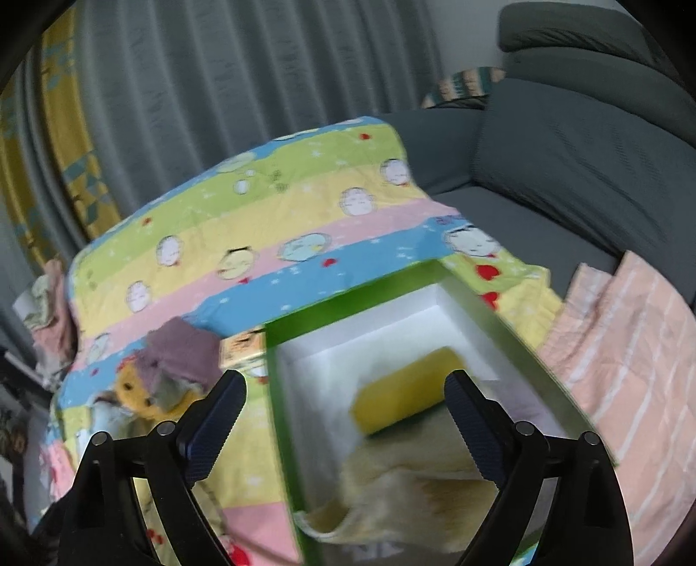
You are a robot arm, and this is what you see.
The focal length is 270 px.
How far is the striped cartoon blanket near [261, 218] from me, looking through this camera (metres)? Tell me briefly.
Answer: Approximately 0.562 m.
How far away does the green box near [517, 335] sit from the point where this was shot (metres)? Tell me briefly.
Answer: About 0.179 m.
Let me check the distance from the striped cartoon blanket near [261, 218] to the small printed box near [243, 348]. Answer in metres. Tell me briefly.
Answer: roughly 0.350 m
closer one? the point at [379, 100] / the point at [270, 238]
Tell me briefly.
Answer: The nearer one is the point at [270, 238].
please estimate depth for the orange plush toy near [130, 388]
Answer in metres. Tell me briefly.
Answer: It's roughly 0.246 m from the lens.
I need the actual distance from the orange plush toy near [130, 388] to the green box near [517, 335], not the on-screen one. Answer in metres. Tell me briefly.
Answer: I'd say 0.421 m.
